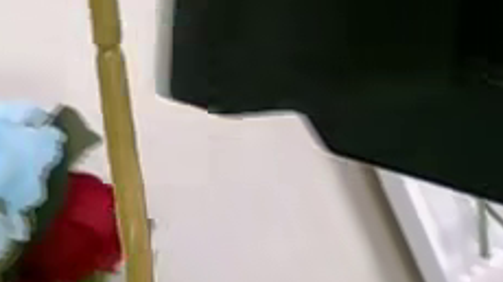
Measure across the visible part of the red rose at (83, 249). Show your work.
True size: about 4.3 cm
Edge pixels: (48, 229), (114, 267)
Apparent size = sqrt((114 - 48)^2 + (267 - 229)^2) = 76 px
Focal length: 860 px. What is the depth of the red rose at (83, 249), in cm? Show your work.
Distance = focal length * true size / apparent size = 860 * 4.3 / 76 = 48.7 cm
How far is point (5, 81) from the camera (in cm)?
55.3
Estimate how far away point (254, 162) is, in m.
0.68
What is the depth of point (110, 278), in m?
0.54
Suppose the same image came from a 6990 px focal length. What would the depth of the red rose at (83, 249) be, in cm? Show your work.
Distance = focal length * true size / apparent size = 6990 * 4.3 / 76 = 395.5 cm
